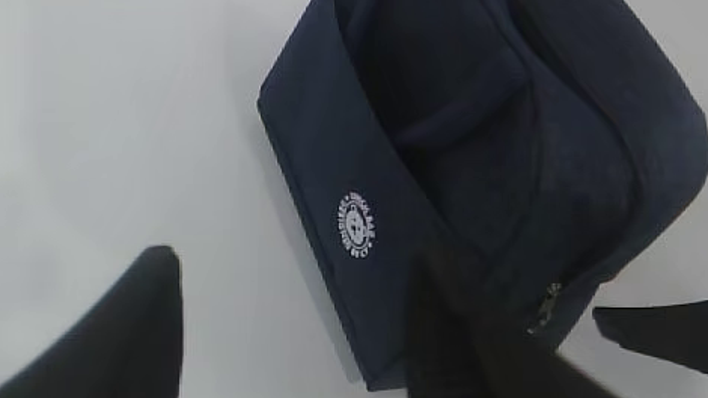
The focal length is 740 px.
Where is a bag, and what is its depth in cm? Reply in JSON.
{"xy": [467, 100], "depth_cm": 32.9}
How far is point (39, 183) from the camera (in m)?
0.44
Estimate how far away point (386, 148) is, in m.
0.36
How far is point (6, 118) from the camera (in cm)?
46.6
